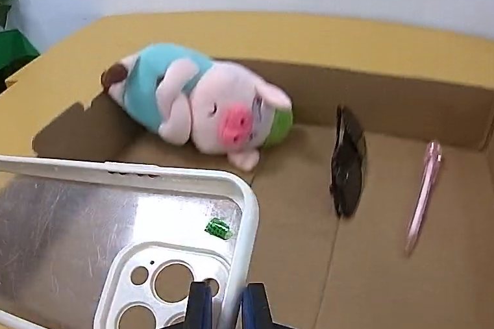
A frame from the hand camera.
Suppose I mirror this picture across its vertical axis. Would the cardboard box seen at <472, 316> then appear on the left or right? Left
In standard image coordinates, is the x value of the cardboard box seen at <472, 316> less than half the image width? No
